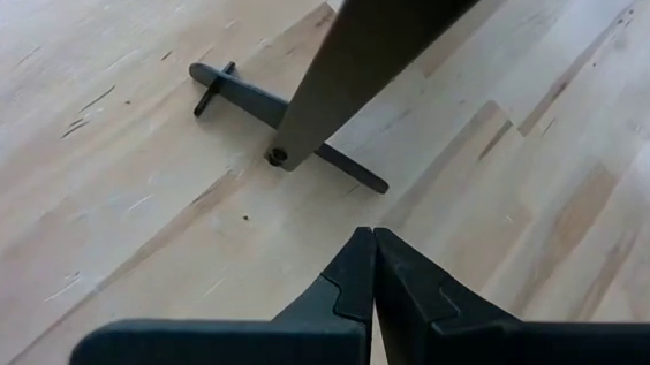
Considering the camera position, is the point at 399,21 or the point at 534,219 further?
the point at 534,219

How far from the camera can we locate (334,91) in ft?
0.342

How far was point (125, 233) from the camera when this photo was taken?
20.2 cm

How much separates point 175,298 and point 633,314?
342 millimetres

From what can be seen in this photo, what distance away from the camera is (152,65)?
0.219m

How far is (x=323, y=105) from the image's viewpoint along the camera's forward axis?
0.381 ft

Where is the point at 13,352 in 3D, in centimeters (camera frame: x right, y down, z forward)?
(-14.7, 8.1, 18.3)

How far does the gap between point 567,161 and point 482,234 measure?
0.105 m

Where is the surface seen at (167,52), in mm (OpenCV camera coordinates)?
(-92, -76, 222)

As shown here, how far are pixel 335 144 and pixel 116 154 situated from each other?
125 millimetres

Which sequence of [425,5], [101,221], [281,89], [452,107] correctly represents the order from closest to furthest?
[425,5] < [101,221] < [281,89] < [452,107]

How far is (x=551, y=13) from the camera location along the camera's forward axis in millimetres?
310

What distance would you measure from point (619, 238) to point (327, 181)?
253 millimetres

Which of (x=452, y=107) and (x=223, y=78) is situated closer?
(x=223, y=78)

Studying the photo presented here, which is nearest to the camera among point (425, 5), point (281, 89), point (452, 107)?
point (425, 5)

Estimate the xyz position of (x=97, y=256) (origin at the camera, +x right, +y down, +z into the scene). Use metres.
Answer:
(-0.118, 0.038, 0.198)

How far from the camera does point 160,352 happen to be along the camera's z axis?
1.43 inches

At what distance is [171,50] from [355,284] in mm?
205

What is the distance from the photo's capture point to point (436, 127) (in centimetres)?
26.3

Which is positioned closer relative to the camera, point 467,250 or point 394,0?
point 394,0

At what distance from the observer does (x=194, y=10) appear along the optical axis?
230mm

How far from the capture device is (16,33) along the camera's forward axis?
203mm

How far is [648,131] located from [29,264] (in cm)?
46.6
